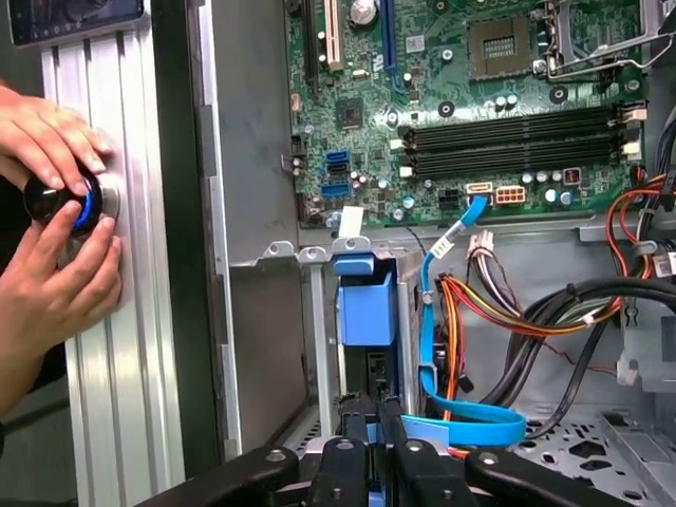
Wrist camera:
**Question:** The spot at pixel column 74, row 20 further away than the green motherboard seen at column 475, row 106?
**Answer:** yep

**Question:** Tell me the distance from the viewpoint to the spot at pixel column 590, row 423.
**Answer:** around 29.5 centimeters

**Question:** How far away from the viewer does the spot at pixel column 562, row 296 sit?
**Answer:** around 25.2 centimeters

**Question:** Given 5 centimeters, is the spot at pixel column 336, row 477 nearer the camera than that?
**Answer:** nope

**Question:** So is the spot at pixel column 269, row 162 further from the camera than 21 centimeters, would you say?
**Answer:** yep

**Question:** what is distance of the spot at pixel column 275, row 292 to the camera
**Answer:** around 29.9 centimeters

